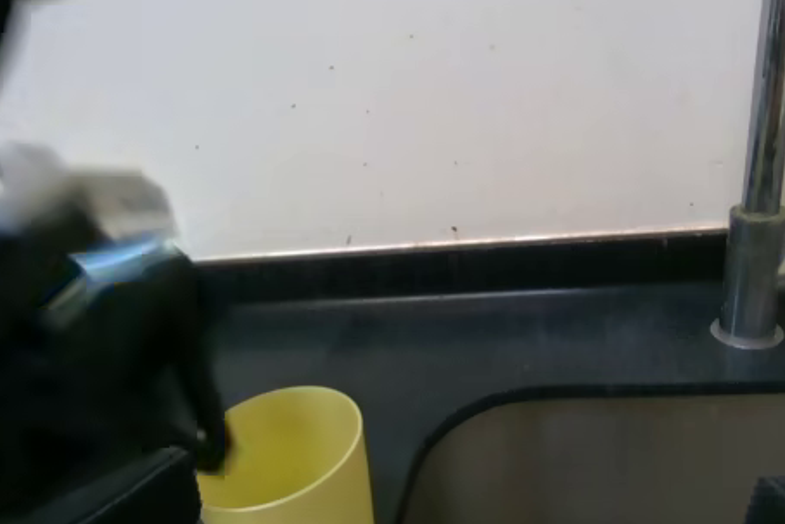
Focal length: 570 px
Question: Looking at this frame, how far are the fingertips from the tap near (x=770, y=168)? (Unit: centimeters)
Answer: 33.2 cm away.

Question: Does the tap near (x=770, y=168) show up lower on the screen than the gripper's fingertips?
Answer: No.

